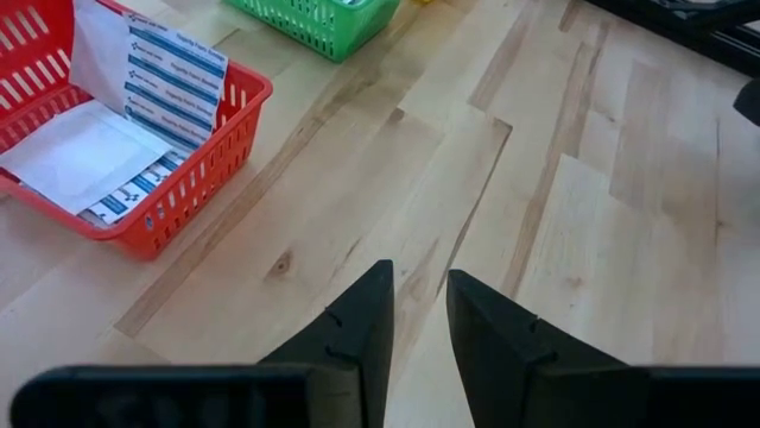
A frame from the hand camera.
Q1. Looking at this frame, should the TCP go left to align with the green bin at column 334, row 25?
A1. yes

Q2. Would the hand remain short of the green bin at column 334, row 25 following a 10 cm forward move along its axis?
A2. yes

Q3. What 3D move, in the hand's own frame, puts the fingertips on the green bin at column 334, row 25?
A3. left by 4.6 cm, up by 9.1 cm and forward by 20.9 cm

